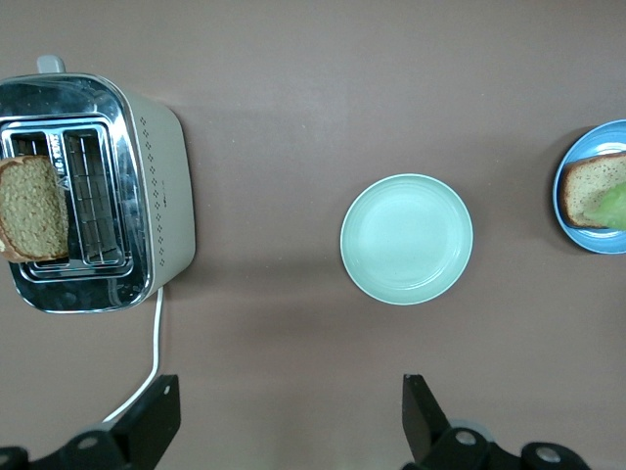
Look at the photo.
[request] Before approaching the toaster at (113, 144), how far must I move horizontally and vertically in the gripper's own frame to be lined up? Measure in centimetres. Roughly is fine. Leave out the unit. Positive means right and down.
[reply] -19, -14
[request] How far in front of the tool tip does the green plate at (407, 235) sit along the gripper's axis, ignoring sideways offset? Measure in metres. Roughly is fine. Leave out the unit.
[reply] 0.42
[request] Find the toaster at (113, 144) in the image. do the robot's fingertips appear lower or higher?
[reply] Lower.
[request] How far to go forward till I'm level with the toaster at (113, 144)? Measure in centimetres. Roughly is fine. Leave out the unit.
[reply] 23
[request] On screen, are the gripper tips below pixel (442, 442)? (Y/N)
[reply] N.
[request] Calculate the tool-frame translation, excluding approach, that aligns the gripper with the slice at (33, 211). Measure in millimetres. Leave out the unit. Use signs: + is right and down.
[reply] -275, -72
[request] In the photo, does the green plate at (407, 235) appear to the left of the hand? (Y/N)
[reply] N.
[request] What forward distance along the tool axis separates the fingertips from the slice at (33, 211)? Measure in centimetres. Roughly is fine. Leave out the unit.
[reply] 22
